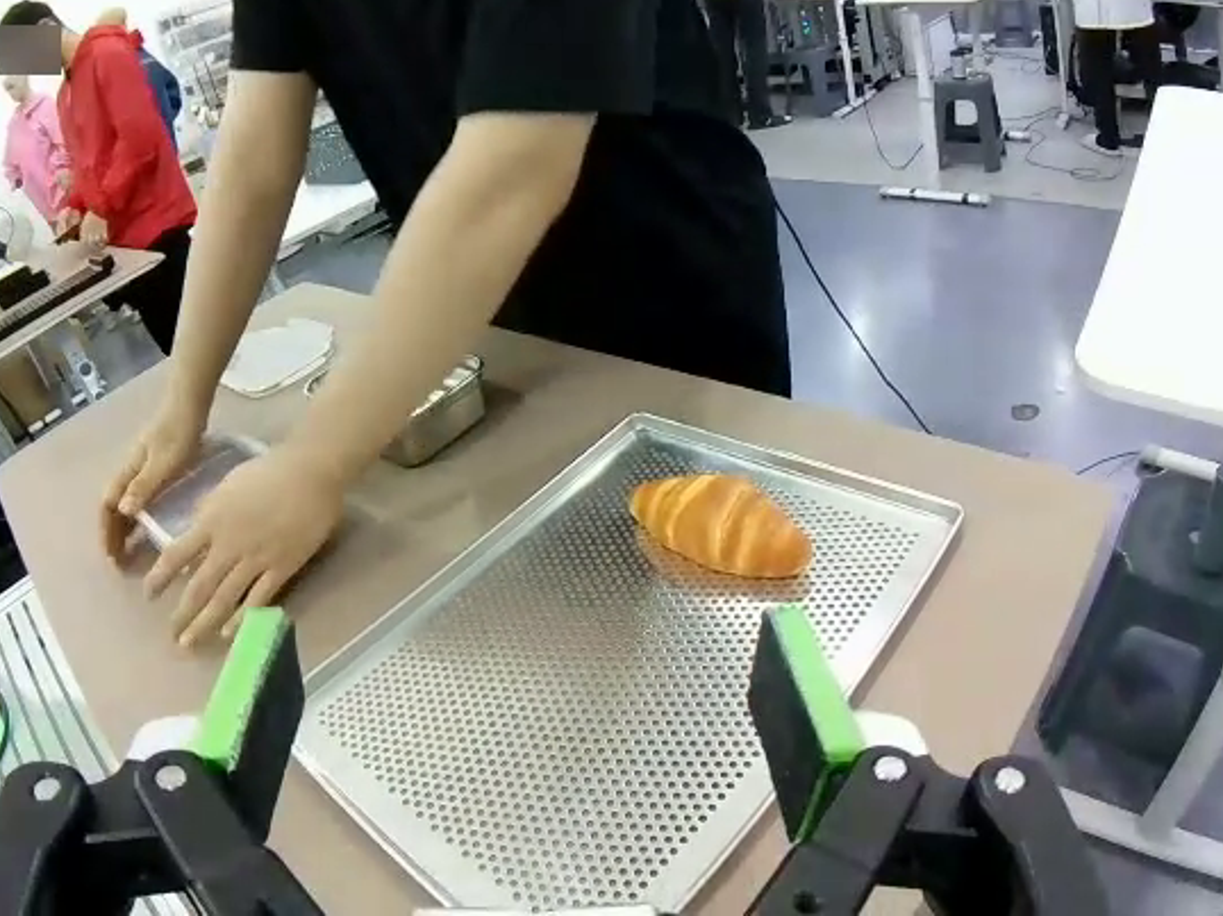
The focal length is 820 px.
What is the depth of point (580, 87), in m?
0.542
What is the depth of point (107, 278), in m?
1.816
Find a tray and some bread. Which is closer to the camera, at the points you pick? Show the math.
Tray: at (537, 735), depth ≈ 46.5 cm
Bread: at (714, 519), depth ≈ 52.7 cm
Depths: 46.5 < 52.7
Answer: tray
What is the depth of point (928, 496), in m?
0.525
